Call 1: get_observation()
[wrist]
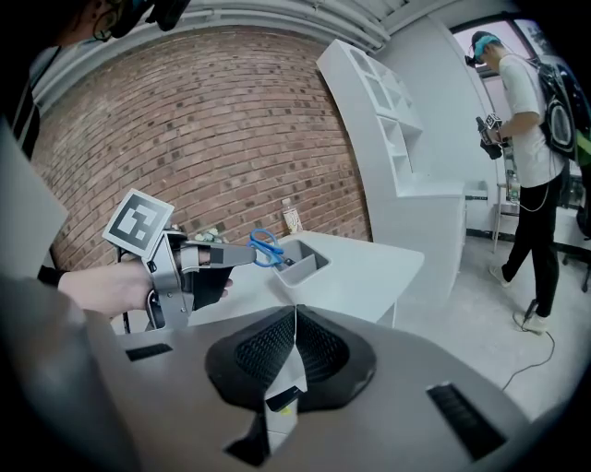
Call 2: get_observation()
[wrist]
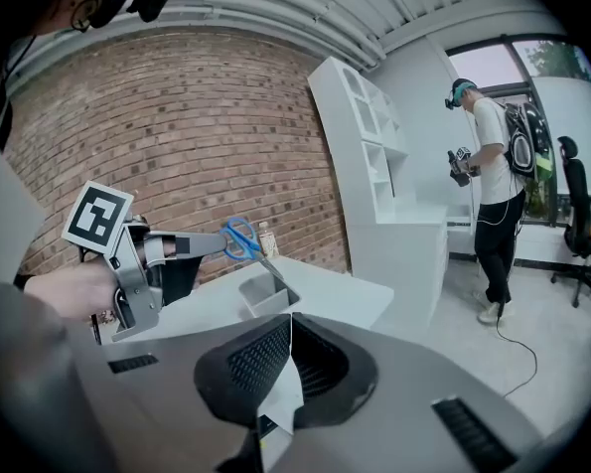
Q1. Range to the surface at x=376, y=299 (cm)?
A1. Looks like 28.8 centimetres.

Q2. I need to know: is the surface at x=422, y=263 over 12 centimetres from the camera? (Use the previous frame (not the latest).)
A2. yes

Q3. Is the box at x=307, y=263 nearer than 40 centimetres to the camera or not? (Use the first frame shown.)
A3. yes

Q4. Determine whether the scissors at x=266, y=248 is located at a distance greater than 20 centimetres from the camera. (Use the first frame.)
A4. yes

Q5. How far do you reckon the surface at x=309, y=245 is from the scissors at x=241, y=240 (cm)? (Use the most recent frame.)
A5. Roughly 75.1 centimetres in a straight line.

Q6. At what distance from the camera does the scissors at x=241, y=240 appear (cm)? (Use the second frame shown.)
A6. I'd estimate 22.9 centimetres.

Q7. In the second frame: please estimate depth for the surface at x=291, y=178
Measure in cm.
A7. Somewhere near 86.4 centimetres.

